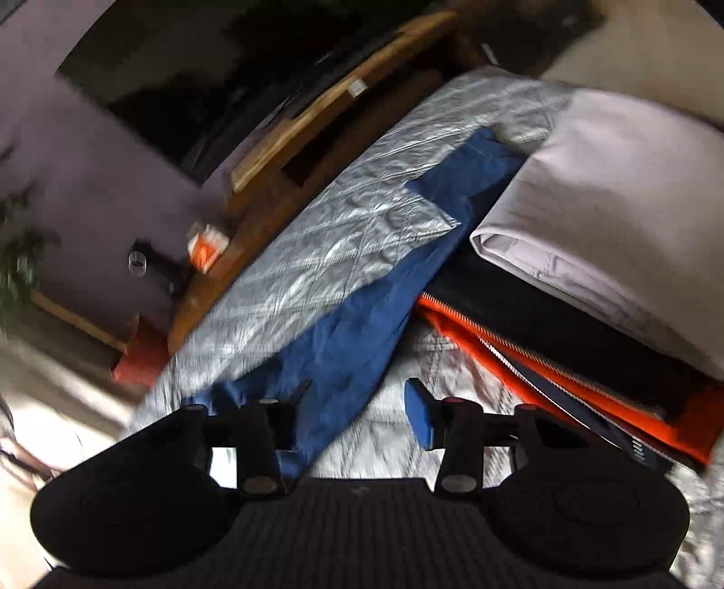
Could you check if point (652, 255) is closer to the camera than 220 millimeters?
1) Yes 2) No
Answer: 1
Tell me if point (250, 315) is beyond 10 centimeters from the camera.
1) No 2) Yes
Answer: 2
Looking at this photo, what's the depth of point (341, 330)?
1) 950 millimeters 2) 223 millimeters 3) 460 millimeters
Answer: 2
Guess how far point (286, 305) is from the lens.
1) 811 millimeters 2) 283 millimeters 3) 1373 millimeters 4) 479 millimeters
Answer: 2
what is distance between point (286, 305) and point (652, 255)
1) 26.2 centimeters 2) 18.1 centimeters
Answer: 1
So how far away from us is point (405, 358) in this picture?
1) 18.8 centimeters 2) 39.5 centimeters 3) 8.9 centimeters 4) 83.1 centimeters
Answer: 1
